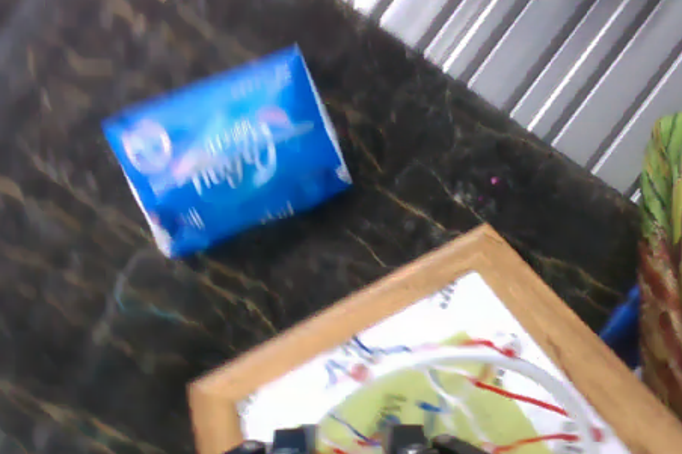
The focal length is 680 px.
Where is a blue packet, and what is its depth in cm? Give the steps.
Position in the image: (225, 147)
Edges: (133, 191), (327, 116)
Span in pixels = √((327 − 133)² + (191 − 116)²) = 208 px
True span ≈ 14.2 cm
Distance = focal length × true span ÷ span in pixels = 680 × 14.2 ÷ 208 = 46.4 cm
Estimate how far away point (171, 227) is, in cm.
46.9
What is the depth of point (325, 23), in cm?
51.5
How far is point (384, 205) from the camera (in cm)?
53.6
